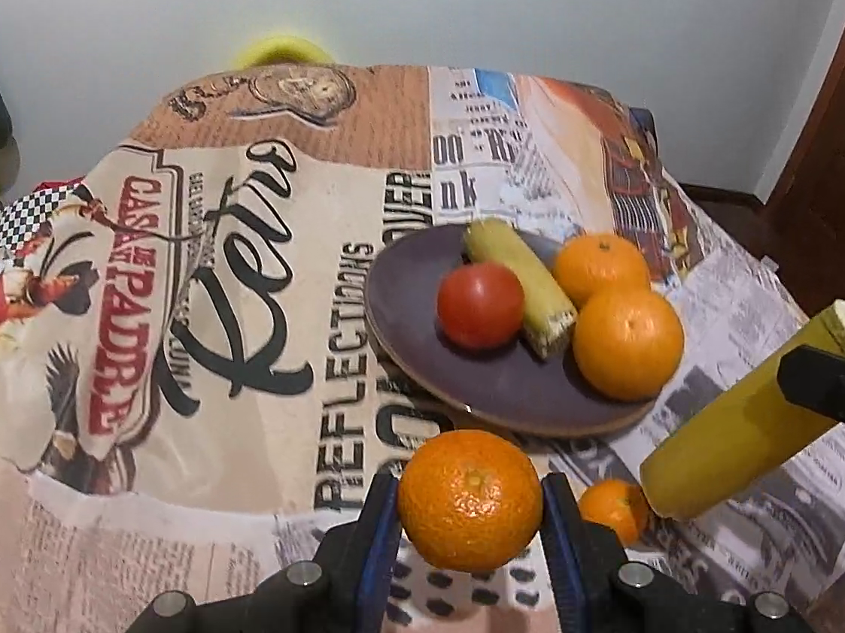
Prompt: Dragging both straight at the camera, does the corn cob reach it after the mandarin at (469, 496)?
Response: Yes.

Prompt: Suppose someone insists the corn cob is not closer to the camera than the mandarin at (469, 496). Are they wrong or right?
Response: Right.

